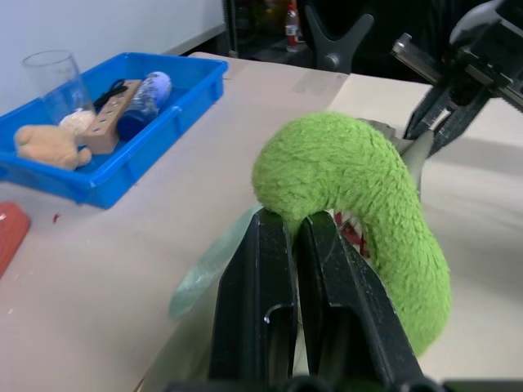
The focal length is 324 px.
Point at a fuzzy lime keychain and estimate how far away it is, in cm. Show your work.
Pixel: (360, 188)
Edge pixels: (279, 130), (450, 293)
Span in pixels = sqrt((450 - 279)**2 + (293 - 130)**2) = 236 px
Actual span ~ 7.0 cm
Depth = focal length * actual span / span in pixels = 324 * 7.0 / 236 = 9.6 cm
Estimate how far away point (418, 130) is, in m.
0.215
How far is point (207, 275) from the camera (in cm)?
31.5
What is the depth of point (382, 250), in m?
0.092
